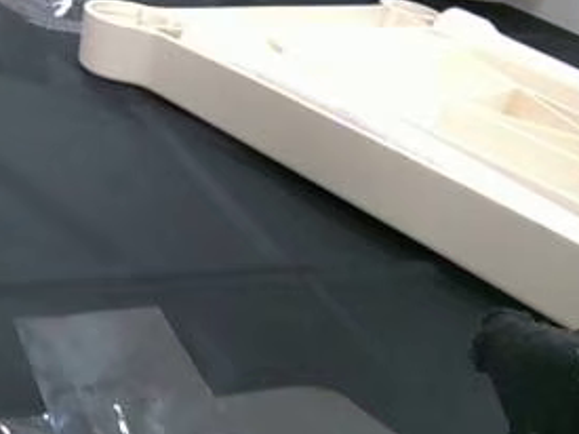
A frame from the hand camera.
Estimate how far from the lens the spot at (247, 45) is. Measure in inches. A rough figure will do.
19 in
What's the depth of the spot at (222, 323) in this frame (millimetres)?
301 mm
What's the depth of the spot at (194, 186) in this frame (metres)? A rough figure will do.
0.39 m
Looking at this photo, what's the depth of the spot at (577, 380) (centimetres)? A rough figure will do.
9 cm
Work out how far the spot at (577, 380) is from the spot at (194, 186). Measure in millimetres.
314 mm
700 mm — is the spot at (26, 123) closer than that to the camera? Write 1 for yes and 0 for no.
1
